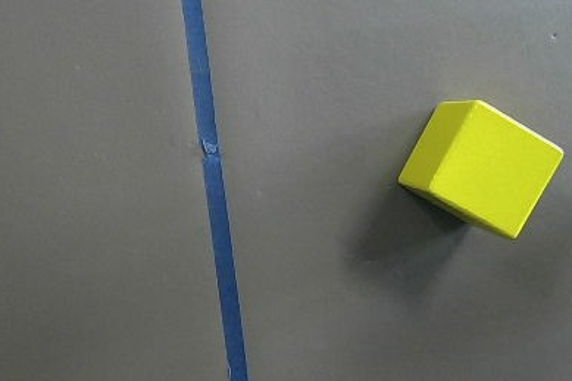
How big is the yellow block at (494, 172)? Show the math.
True size ≈ 6.3 cm
Edge pixels: (424, 132), (539, 198)
Apparent size = √((539 − 424)² + (198 − 132)²) = 133 px
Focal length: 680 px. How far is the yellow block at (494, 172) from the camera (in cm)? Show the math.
Distance from the camera = focal length × true size ÷ apparent size = 680 × 6.3 ÷ 133 = 32.2 cm
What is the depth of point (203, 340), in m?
0.360
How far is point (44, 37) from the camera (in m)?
0.345
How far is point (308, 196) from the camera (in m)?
0.359
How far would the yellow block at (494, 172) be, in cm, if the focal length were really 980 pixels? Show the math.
Distance from the camera = focal length × true size ÷ apparent size = 980 × 6.3 ÷ 133 = 46.4 cm
